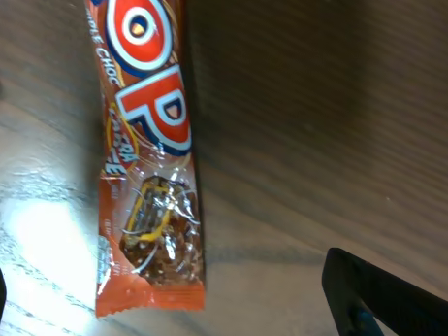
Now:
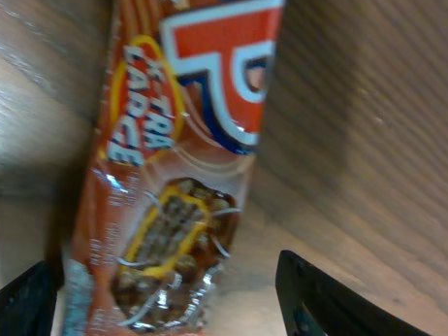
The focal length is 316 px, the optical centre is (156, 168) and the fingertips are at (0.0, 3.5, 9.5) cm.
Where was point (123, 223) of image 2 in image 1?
[122, 208]
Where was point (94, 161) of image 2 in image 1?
[100, 175]
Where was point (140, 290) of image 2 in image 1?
[140, 249]
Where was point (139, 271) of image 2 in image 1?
[137, 237]
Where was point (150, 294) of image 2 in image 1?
[149, 252]
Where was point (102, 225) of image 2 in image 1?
[110, 211]
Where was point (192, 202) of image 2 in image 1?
[161, 190]
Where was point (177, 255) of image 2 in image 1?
[162, 226]
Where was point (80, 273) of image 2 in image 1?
[103, 241]
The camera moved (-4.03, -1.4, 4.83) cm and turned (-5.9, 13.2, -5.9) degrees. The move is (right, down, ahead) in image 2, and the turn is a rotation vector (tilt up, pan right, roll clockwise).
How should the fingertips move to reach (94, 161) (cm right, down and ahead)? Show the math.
Same point in image 1: (100, 175)
Lens distortion: small
Corrected for the turn = (100, 175) rotated by (5.9, -13.2, 5.9) degrees = (21, 131)
Disparity in x = 21 − 94 = -73 px
Pixels from centre = 21 − 156 = -135 px
Depth = (focal length × move right − pixels from centre × move ahead) ÷ disparity = (316 × (-4.03) − (-135) × 4.83) ÷ (-73) = (-1273.48 − (-652.05)) ÷ (-73) = -621.43 ÷ (-73) = 8.5 cm
Right of the camera = (x − centre x) × depth ÷ focal length = (94 − 156) × 8.5 ÷ 316 = -1.7 cm
Down from the camera = (y − centre y) × depth ÷ focal length = (161 − 168) × 8.5 ÷ 316 = -0.2 cm
Offset = (right, down, depth) − fingertips = (-1.7, -0.2, 8.5) − (0.0, 3.5, 9.5) = (-1.7, -3.7, -1.0) cm
Would closing now pinch that exact spot? no
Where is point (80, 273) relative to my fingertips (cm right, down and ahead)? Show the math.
Same point in image 1: (103, 241)
Lens distortion: small
Corrected for the turn = (103, 241) rotated by (5.9, -13.2, 5.9) degrees = (19, 201)
Disparity in y = 201 − 273 = -72 px
Pixels from centre = 201 − 168 = 33 px
Depth = (focal length × move down − pixels from centre × move ahead) ÷ disparity = (316 × (-1.4) − 33 × 4.83) ÷ (-72) = (-442.4 − 159.39) ÷ (-72) = -601.79 ÷ (-72) = 8.4 cm
Right of the camera = (x − centre x) × depth ÷ focal length = (80 − 156) × 8.4 ÷ 316 = -2.0 cm
Down from the camera = (y − centre y) × depth ÷ focal length = (273 − 168) × 8.4 ÷ 316 = 2.8 cm
Offset = (right, down, depth) − fingertips = (-2.0, 2.8, 8.4) − (0.0, 3.5, 9.5) = (-2.0, -0.7, -1.1) cm
Would closing now pinch that exact spot? maybe
